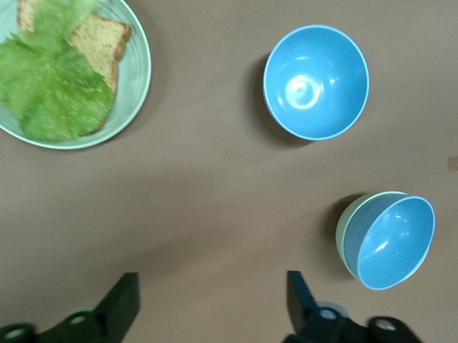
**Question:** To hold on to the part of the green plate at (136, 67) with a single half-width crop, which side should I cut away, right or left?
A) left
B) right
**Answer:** B) right

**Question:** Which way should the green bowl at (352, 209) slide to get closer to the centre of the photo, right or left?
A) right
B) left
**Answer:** B) left

